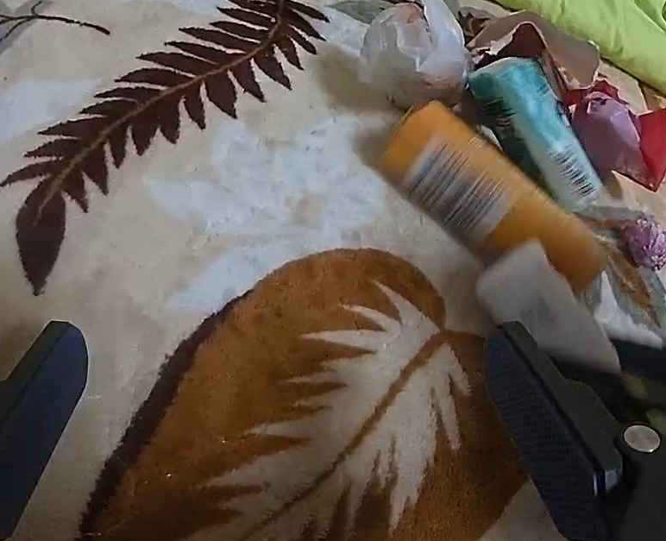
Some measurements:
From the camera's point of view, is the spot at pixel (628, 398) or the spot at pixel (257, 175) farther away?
The spot at pixel (257, 175)

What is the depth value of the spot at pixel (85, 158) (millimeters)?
159 mm

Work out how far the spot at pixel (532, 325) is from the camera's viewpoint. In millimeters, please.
180 mm

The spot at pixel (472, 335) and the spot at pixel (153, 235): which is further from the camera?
The spot at pixel (472, 335)

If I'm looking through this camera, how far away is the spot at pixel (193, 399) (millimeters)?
135 mm

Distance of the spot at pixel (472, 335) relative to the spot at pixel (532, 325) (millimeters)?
24 mm

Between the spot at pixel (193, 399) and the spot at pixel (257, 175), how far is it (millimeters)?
93 mm

